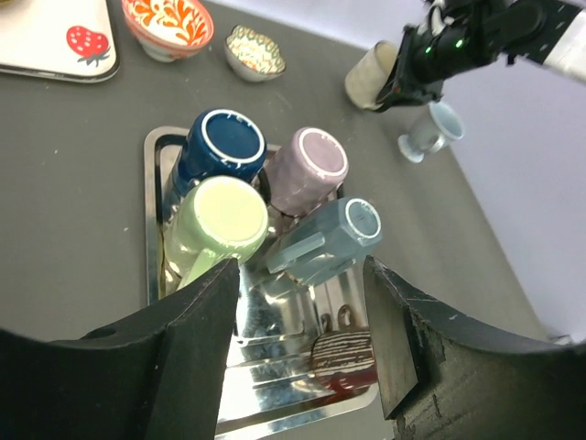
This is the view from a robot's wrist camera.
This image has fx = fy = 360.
* **L/R offset from the gripper to the pale mug at x=221, y=222:** 0.07 metres to the left
* **forward gap from fingertips along the gripper's axis to the tray at x=273, y=393:** 0.02 metres
* **the pale mug at x=221, y=222 approach-axis distance ahead of gripper:** 0.12 metres
